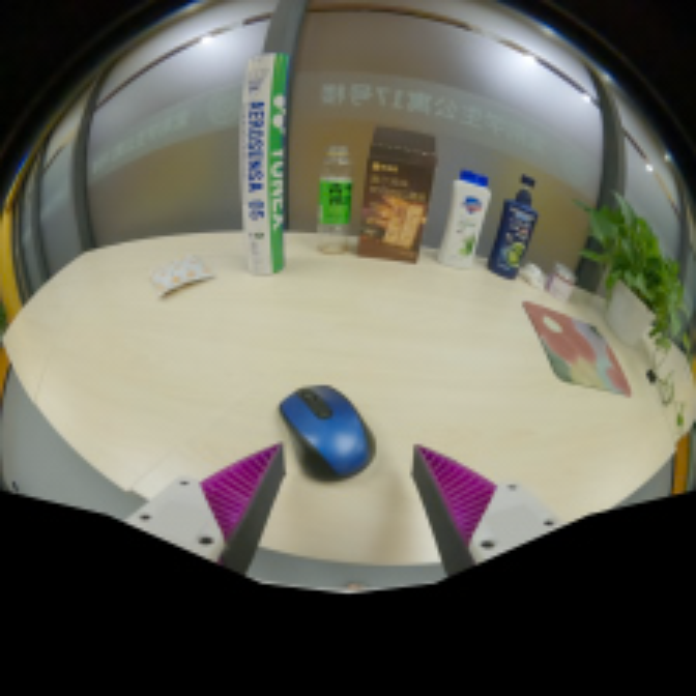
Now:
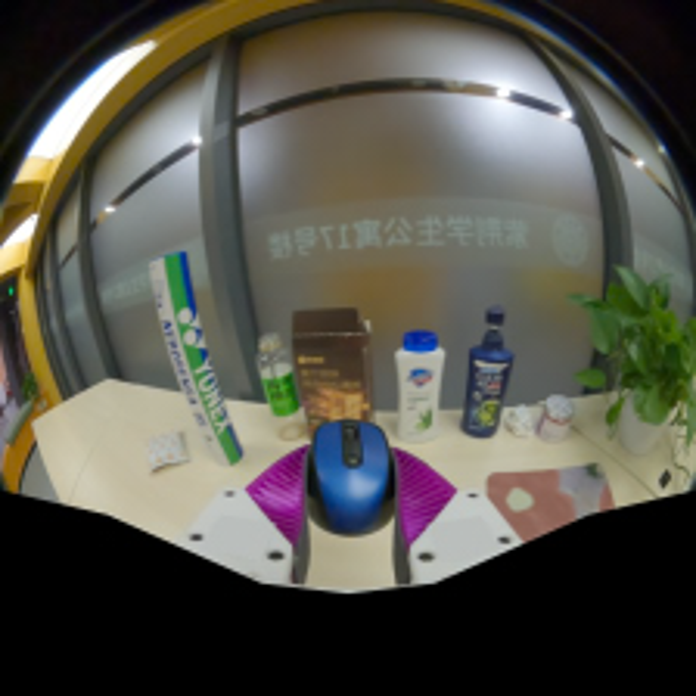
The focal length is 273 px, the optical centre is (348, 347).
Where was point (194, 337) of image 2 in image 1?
[281, 121]
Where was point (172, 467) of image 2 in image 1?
[191, 287]
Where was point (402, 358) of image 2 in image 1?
[460, 186]
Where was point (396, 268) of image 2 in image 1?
[439, 133]
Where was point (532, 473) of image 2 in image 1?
[553, 311]
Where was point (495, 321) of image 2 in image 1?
[528, 183]
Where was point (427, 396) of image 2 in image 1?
[474, 223]
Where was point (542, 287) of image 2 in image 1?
[549, 187]
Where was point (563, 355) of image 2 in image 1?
[558, 247]
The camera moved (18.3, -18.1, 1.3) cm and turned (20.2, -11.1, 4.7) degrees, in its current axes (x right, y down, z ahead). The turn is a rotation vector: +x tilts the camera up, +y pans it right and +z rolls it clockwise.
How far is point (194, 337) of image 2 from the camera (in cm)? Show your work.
Match in image 1: (281, 121)
Lens distortion: too large to triangulate
Depth: about 36.7 cm
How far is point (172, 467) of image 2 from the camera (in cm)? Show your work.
Match in image 1: (191, 287)
Lens distortion: too large to triangulate
Depth: about 43.3 cm
